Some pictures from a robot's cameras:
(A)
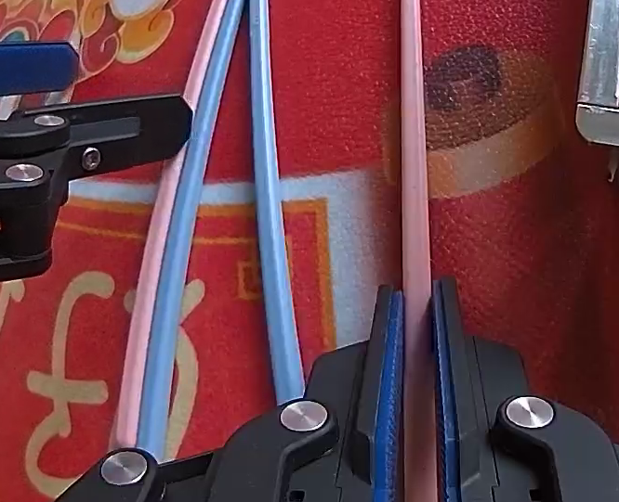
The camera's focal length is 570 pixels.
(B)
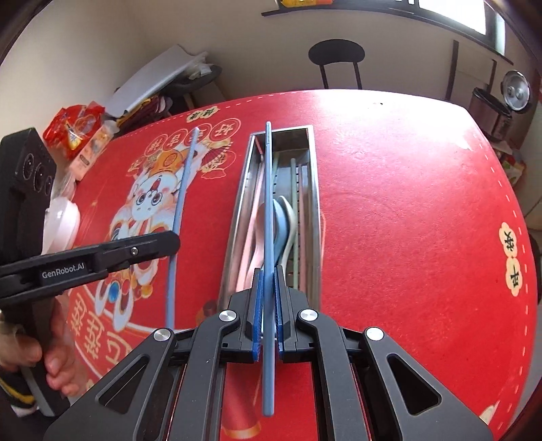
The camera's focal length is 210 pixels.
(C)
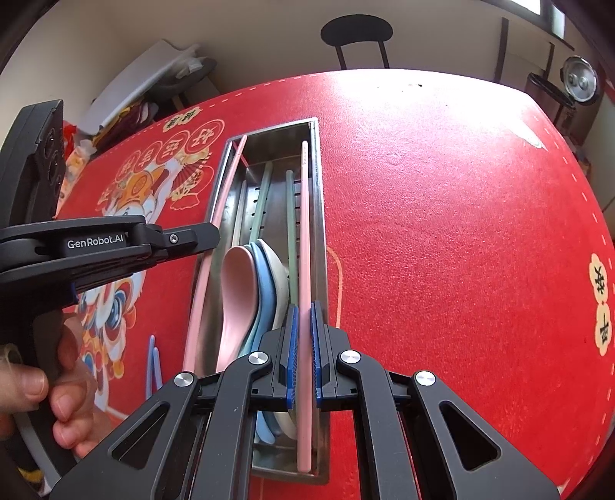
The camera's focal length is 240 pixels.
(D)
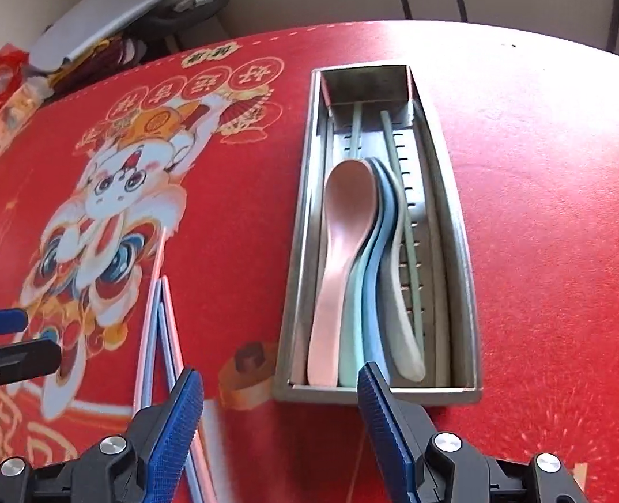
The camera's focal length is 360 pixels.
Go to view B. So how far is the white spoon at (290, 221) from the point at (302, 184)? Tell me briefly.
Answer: They're about 8.0 cm apart.
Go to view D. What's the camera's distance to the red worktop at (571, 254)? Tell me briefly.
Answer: Its depth is about 19.9 cm.
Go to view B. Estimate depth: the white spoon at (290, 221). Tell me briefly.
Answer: It's roughly 22.4 cm from the lens.
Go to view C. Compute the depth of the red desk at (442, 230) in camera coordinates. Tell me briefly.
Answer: Close to 16.9 cm.
